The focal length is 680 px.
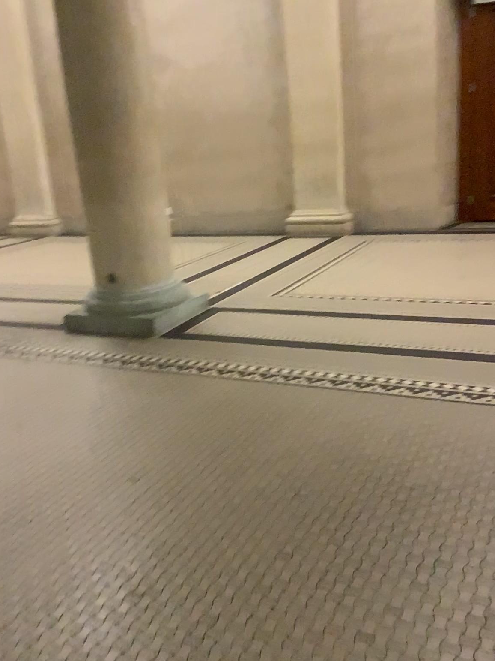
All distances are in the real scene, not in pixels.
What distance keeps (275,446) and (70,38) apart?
2.76 meters

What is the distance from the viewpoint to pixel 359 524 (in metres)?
2.16

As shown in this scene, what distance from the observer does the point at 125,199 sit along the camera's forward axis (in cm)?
437

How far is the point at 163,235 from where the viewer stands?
4.57 m

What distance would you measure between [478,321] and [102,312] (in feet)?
7.61

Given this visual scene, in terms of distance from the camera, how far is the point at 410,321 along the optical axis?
412cm

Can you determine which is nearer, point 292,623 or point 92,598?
point 292,623

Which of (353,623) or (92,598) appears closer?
(353,623)

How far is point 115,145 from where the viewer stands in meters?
4.20

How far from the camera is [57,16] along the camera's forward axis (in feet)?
13.1

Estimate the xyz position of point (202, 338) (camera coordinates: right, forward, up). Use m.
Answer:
(-0.28, 4.18, -0.04)

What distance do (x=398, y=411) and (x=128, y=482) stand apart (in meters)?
1.20

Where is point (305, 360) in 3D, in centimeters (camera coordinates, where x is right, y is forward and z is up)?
(31, 368, -16)

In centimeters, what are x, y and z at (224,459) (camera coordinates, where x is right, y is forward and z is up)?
(-9, 266, -50)

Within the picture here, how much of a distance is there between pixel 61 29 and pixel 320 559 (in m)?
3.43

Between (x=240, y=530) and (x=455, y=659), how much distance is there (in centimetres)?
78

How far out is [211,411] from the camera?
3146 millimetres

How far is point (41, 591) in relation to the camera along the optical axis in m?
1.95

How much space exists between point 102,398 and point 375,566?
1.82 meters

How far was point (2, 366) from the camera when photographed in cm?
396
